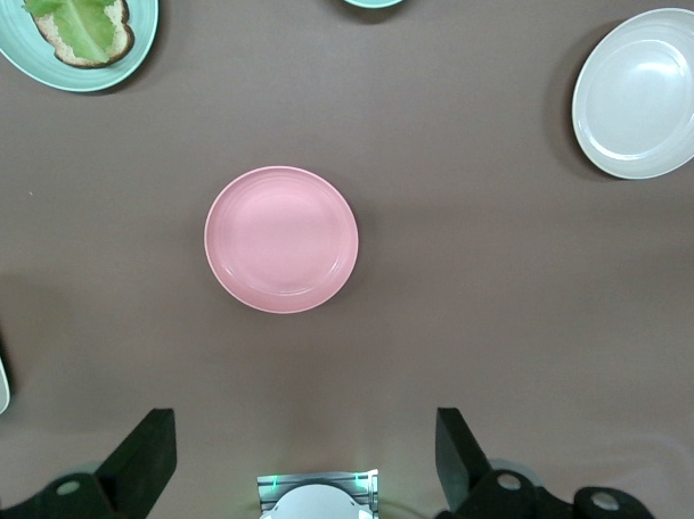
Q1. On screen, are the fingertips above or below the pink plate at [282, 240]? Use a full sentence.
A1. The fingertips appear below the pink plate at [282, 240] in the image.

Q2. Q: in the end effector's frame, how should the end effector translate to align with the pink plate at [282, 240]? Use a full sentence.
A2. The horizontal and vertical correction to target the pink plate is 6.2 cm left and 3.8 cm up.

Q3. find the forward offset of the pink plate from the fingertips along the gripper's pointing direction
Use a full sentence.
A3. To be level with the pink plate, the gripper must still advance 43.4 cm.

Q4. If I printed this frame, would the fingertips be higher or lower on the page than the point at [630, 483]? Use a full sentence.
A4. The fingertips are higher in the frame.

